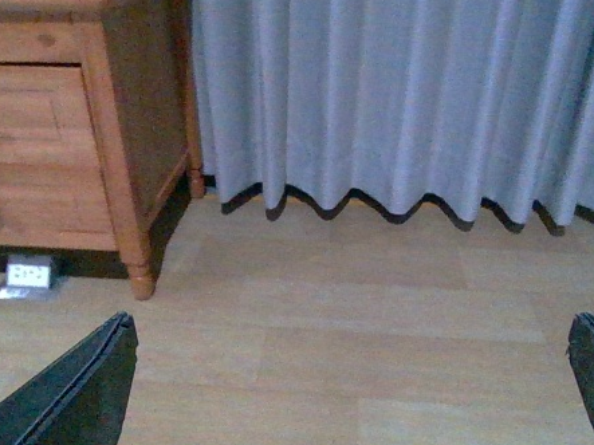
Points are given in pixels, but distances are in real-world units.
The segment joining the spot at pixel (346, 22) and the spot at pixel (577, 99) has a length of 18.2 inches.
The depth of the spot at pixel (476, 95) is 39.4 inches.
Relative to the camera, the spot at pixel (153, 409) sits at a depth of 29.4 inches.
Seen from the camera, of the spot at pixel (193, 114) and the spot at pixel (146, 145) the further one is the spot at pixel (193, 114).
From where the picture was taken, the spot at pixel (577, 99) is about 39.0 inches away.
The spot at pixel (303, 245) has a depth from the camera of 41.8 inches.
